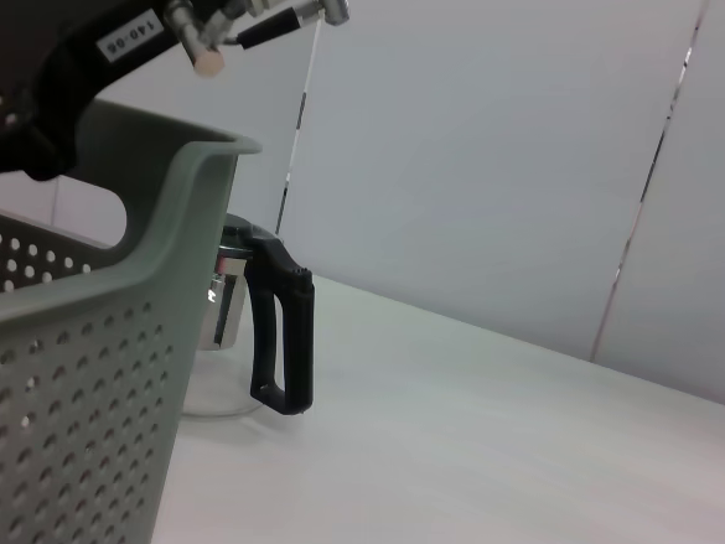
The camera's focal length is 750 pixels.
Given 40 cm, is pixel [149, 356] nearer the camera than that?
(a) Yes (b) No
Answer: a
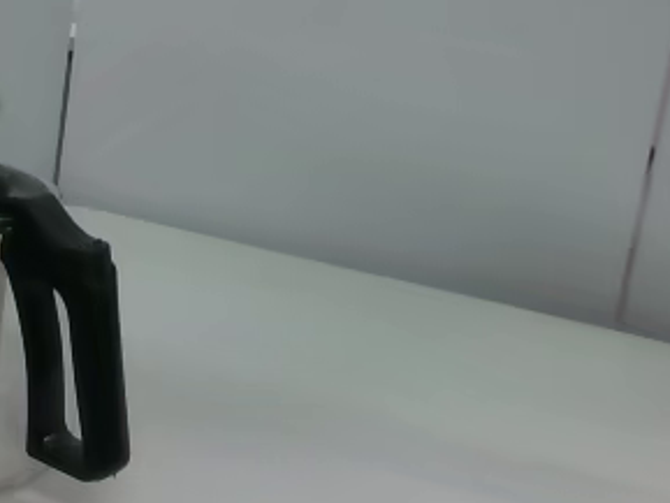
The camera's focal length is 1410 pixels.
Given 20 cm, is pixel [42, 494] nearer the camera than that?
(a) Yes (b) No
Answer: b
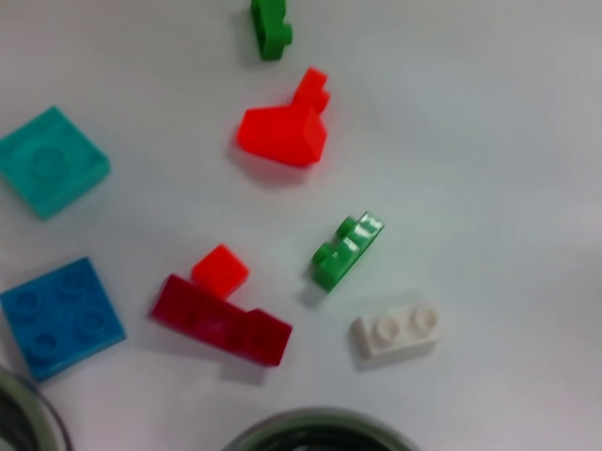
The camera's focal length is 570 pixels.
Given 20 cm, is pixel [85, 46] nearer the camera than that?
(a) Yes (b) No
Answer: b
